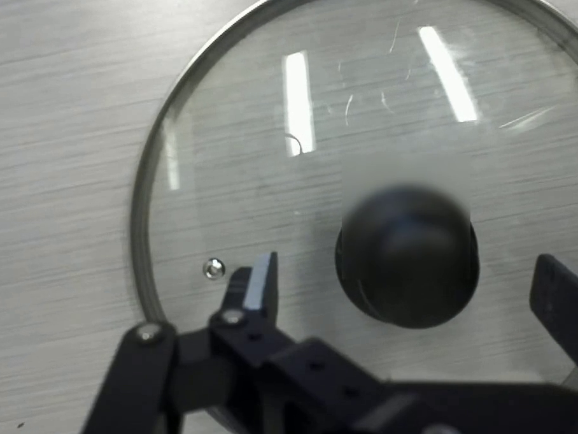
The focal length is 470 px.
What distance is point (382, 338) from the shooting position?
0.235 m

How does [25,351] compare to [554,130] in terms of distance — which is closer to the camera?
[554,130]

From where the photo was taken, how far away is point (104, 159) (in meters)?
0.224

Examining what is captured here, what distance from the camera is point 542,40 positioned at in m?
0.209

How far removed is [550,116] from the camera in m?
0.213

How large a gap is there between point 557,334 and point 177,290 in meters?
0.167

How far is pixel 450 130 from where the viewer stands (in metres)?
0.216

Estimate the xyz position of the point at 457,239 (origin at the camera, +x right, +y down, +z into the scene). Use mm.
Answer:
(61, 8, 166)

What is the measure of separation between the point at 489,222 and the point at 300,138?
100mm

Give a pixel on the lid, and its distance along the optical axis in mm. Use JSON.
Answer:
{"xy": [239, 173], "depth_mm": 223}

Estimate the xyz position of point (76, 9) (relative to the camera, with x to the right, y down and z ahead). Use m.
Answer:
(-0.095, -0.093, 0.215)

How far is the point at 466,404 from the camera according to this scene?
0.088 metres

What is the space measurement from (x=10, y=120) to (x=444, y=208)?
0.198 m

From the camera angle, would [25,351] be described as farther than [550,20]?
Yes

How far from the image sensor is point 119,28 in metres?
0.215

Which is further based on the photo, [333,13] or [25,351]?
[25,351]

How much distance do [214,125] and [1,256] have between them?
12.2 cm

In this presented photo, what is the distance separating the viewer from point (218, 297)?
0.234 metres
